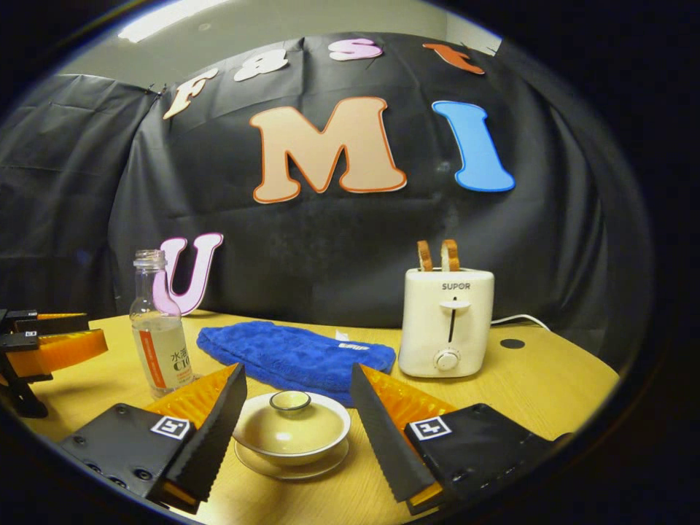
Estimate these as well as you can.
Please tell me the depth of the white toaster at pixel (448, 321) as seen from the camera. 28 centimeters or so.
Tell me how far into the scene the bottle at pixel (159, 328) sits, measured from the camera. Approximately 17 centimeters.
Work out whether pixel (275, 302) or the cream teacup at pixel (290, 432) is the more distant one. Pixel (275, 302) is further away.
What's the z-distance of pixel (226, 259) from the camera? Approximately 61 centimeters.
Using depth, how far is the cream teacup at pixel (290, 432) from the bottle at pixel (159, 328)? It's about 18 centimeters.
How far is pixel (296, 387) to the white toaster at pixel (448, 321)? Just about 22 centimeters.
